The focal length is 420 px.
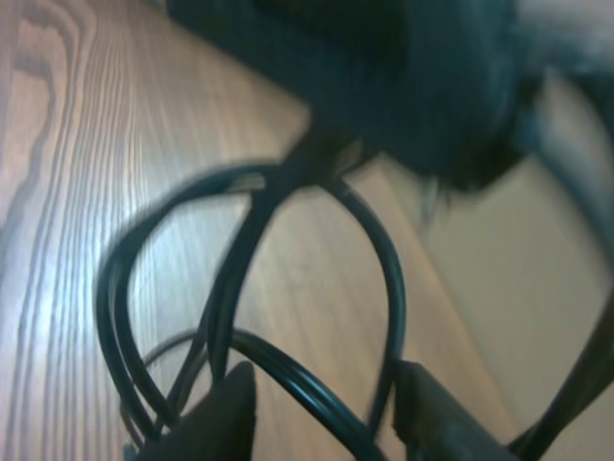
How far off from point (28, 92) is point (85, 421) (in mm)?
423

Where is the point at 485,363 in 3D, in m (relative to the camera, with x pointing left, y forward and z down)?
(-0.300, 0.680, 0.223)

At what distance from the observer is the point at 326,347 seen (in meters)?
0.54

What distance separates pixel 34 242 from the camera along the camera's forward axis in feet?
1.43

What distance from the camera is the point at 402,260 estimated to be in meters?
0.74

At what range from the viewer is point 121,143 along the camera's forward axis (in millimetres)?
577

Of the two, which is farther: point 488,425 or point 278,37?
point 488,425

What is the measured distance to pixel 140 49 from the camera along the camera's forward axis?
28.85 inches

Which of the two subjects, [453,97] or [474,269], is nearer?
[453,97]

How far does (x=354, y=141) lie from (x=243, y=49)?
0.03 m

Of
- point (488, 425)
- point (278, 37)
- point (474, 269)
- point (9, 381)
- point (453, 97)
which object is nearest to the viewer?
point (453, 97)

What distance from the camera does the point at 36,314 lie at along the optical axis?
1.302 feet

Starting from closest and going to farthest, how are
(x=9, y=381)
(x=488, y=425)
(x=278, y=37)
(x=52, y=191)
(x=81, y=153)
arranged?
(x=278, y=37) → (x=9, y=381) → (x=52, y=191) → (x=81, y=153) → (x=488, y=425)

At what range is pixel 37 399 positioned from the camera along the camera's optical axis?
1.173ft

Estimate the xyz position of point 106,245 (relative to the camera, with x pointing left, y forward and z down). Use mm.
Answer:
(222, 476, 16)

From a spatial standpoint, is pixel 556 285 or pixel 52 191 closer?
pixel 52 191

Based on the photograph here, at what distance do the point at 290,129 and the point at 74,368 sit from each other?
22.43 inches

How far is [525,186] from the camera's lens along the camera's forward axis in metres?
0.65

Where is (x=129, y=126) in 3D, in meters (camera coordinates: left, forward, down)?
(0.250, 0.605, -0.147)

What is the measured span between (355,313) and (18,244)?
0.41 metres

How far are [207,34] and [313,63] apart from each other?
0.097ft

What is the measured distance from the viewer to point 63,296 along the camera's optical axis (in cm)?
41.9

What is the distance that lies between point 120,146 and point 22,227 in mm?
178
